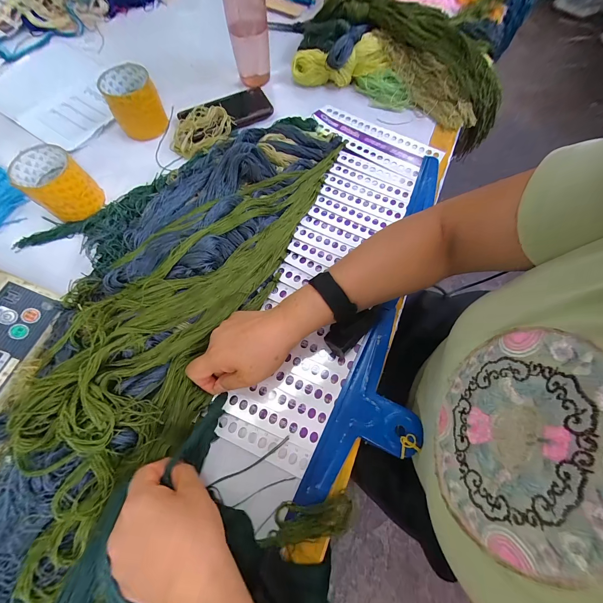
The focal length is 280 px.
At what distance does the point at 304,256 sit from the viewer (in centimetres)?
42.4

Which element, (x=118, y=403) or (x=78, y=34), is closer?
(x=118, y=403)

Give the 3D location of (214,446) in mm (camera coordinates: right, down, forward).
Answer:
(-103, 172, 334)

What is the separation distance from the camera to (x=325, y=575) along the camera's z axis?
0.29 metres

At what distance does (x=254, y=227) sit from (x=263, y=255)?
41 millimetres

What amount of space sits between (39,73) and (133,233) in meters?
0.53

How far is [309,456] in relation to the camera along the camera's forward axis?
33.1 centimetres

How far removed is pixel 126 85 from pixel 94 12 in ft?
1.22

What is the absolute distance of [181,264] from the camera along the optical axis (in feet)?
1.15

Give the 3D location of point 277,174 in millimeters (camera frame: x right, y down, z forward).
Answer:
(-37, -191, 425)

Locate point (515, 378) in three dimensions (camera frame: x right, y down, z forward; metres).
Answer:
(0.151, 0.054, 0.199)

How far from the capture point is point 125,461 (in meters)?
0.29

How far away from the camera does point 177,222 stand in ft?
1.27

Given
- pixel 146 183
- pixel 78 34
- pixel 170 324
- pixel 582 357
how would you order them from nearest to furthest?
pixel 582 357 → pixel 170 324 → pixel 146 183 → pixel 78 34

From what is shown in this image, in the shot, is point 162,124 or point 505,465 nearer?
point 505,465

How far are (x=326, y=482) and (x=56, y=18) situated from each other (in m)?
1.08

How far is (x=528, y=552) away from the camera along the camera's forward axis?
0.525 feet

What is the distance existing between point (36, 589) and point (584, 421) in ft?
1.52

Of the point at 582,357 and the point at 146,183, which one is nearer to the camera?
the point at 582,357

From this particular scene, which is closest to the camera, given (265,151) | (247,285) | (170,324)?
(170,324)

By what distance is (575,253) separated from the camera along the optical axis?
0.20 meters

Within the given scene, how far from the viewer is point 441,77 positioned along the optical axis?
51.8 cm

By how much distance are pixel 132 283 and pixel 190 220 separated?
0.11m
